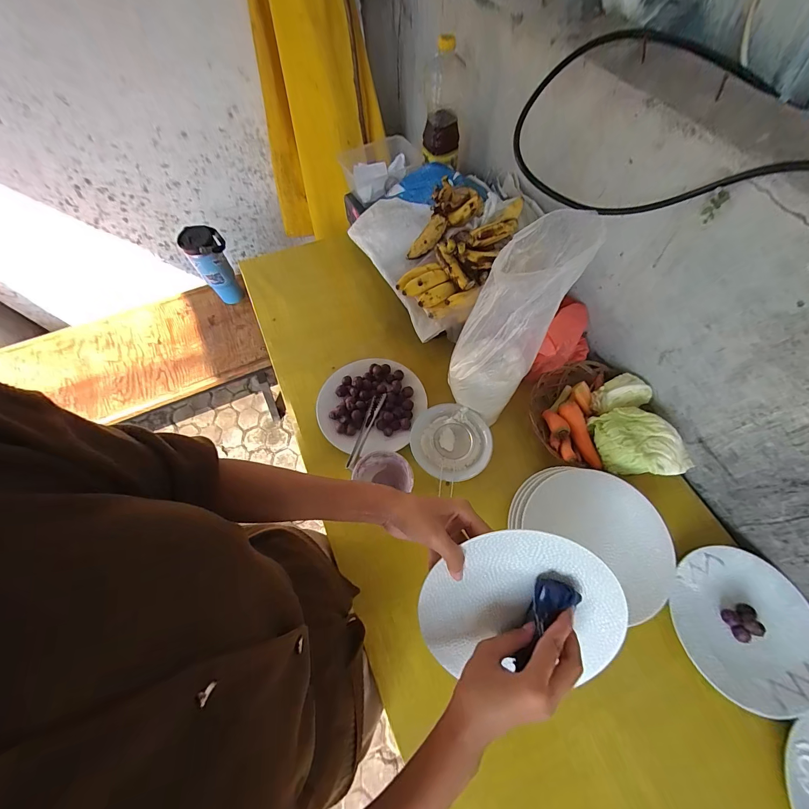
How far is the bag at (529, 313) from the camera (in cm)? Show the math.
Endpoints: (573, 210), (460, 405)
True size ~ 34.0 cm
Size in the image = sqrt((573 - 460)**2 + (405 - 210)**2) = 225 px
Focal length ~ 350 px
Distance = focal length * true size / size in the image = 350 * 34.0 / 225 = 52.9 cm
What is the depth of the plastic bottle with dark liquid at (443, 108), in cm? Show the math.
Endpoints: (448, 33), (438, 162)
True size ~ 26.3 cm
Size in the image = sqrt((448 - 438)**2 + (162 - 33)**2) = 129 px
Distance = focal length * true size / size in the image = 350 * 26.3 / 129 = 71.4 cm
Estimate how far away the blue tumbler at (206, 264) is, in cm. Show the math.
Endpoints: (187, 226), (241, 301)
True size ~ 27.4 cm
Size in the image = sqrt((241 - 187)**2 + (301 - 226)**2) = 92 px
Distance = focal length * true size / size in the image = 350 * 27.4 / 92 = 104.2 cm
